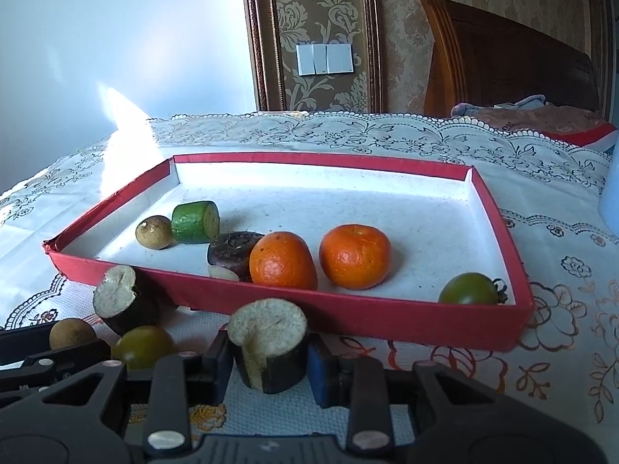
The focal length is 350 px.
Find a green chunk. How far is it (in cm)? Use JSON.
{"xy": [194, 219], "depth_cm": 25.3}
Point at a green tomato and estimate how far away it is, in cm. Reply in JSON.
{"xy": [467, 289], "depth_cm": 15.5}
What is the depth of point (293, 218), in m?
0.29
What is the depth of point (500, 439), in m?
0.05
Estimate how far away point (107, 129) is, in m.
0.83
